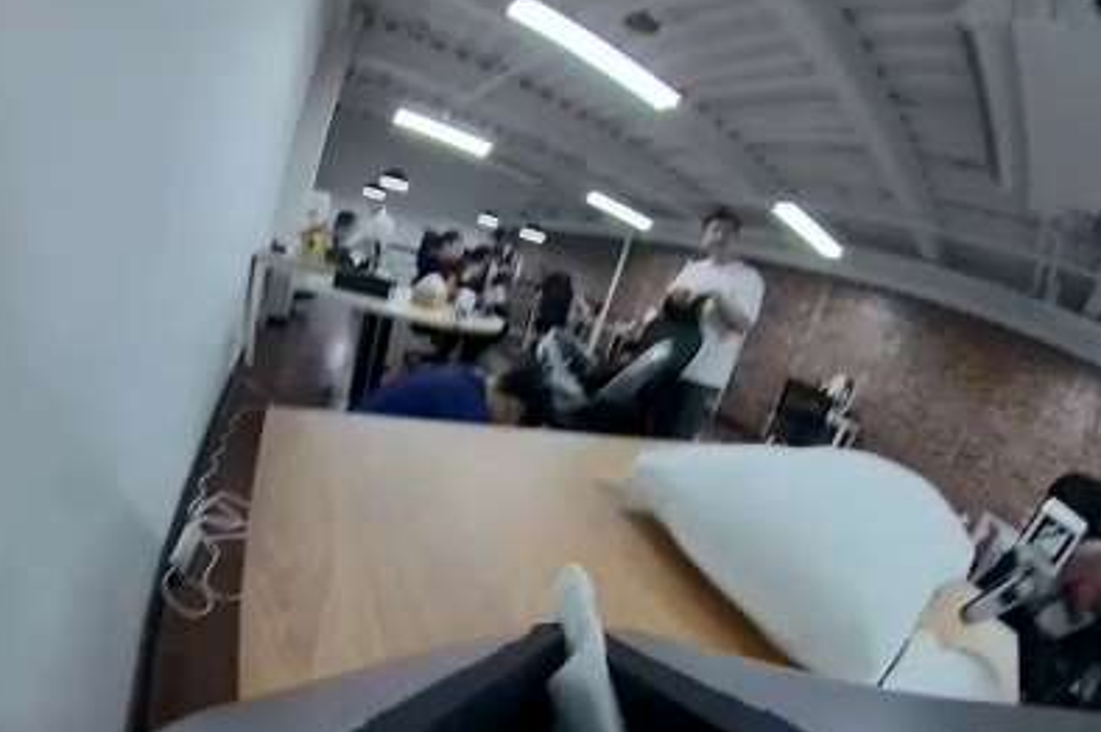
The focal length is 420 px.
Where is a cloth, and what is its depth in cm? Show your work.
Position in the image: (437, 389)
Endpoints: (379, 389), (485, 394)
Apparent size = √((485 − 379)² + (394 − 389)²) = 106 px
Actual size ≈ 35.0 cm
Distance from the camera = focal length × actual size ÷ apparent size = 420 × 35.0 ÷ 106 = 138.7 cm
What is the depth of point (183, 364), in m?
1.09
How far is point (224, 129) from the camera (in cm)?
94.9
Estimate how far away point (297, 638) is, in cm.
23.8
